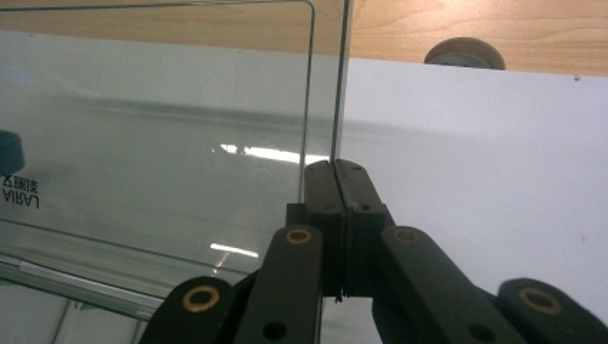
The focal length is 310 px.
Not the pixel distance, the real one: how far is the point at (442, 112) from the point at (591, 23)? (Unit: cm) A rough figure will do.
The straight-line distance between the point at (442, 112) and the point at (591, 23) is 12 centimeters.

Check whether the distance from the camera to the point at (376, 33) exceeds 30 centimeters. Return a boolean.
False

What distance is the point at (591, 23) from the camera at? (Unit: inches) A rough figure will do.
Looking through the camera, the point at (591, 23) is about 8 inches away.

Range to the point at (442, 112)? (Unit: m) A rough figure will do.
Relative to the camera, the point at (442, 112) sits at a depth of 0.18 meters.

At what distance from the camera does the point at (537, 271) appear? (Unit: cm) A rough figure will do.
The point at (537, 271) lies at roughly 14 centimeters from the camera.

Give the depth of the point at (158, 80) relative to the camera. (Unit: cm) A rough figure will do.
The distance between the lens and the point at (158, 80) is 21 centimeters.

